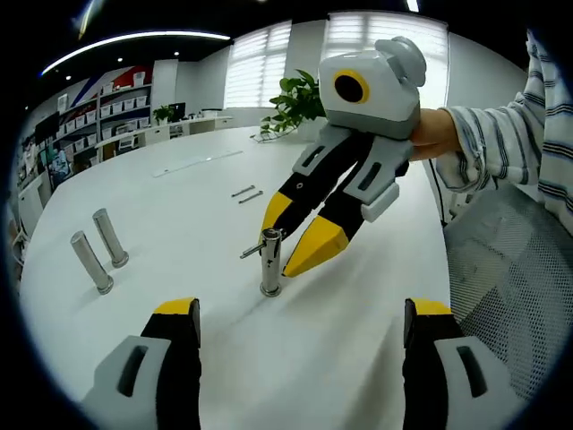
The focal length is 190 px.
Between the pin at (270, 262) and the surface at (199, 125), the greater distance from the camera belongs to the surface at (199, 125).
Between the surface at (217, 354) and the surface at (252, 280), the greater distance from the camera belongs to the surface at (252, 280).
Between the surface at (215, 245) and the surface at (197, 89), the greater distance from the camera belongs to the surface at (197, 89).
